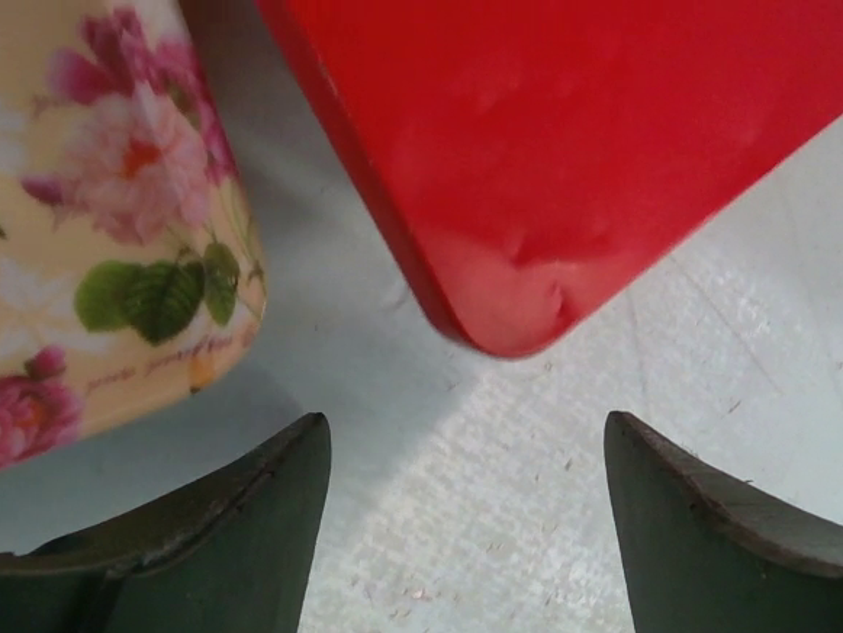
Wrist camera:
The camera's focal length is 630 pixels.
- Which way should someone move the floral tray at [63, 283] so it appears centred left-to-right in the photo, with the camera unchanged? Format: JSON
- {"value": "right"}
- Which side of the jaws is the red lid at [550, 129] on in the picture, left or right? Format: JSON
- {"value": "right"}
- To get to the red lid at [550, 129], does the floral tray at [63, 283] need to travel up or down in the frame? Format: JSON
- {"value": "up"}
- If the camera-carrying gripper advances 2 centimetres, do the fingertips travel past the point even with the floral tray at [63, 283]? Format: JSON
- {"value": true}
